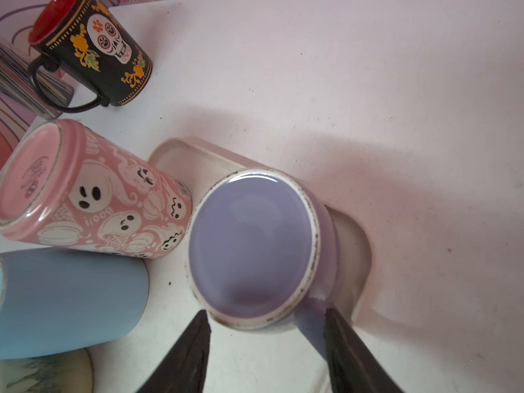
Input: Looking at the image, how far left or right of the fingertips is the blue mug near column 47, row 300?
A. right 14.8cm
B. left 14.8cm
Output: B
Input: vertical distance from gripper axis to the black mug near column 82, row 43 (gripper frame)?
A. down 12.5cm
B. up 12.5cm
Output: B
Input: Is the pink mug near column 80, row 195 inside 30cm of the manipulator's finger tips?
A. Yes
B. No
Output: A
